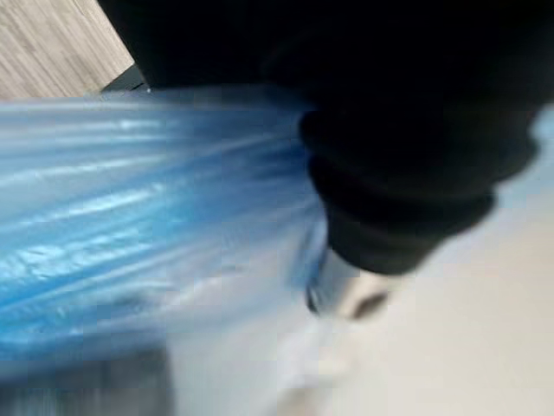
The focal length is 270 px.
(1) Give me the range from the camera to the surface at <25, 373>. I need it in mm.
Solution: 141
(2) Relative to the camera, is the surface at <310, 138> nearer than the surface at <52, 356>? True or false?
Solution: True
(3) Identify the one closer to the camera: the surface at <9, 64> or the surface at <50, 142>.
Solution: surface at <50, 142>
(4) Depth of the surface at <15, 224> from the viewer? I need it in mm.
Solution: 122
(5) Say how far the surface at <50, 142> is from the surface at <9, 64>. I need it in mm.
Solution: 1068
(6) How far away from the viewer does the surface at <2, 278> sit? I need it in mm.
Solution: 124
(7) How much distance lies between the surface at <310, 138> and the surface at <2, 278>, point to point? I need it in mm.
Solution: 154
